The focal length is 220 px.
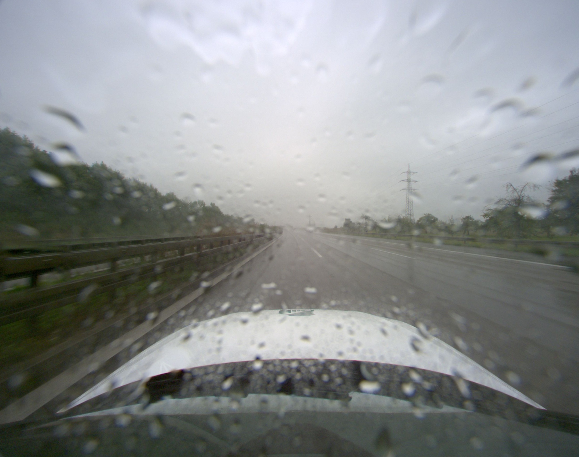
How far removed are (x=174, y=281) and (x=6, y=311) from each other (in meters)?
3.12

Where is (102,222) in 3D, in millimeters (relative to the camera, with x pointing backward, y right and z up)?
(-31881, -28114, 683)

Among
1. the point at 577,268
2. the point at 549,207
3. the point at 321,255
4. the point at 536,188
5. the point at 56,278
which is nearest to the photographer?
the point at 56,278

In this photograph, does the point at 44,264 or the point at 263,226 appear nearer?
the point at 44,264

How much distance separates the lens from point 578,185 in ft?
70.3

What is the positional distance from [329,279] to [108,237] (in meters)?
36.1

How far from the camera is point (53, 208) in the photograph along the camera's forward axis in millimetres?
29515

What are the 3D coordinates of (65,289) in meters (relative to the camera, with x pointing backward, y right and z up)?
(-3.08, -3.24, -0.87)

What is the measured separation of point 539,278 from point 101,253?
10.7 meters

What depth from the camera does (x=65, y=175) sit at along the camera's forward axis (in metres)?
29.9

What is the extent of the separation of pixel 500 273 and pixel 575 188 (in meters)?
26.8

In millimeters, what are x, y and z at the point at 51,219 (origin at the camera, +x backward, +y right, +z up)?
(-24999, -27910, 876)

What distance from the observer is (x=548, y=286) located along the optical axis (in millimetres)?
5205

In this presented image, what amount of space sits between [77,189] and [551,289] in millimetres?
42330

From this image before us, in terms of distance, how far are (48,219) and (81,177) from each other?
28.0 ft

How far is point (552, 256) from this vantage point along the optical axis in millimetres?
10663

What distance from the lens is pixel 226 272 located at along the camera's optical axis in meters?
7.85

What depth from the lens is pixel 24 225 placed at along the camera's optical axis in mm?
22848

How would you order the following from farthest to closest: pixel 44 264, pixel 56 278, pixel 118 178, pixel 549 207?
pixel 118 178 > pixel 549 207 > pixel 56 278 > pixel 44 264

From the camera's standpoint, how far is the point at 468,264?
27.8 ft

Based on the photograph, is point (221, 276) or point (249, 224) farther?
point (249, 224)

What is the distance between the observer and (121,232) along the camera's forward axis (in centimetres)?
3343

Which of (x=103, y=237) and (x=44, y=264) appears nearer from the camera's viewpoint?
(x=44, y=264)
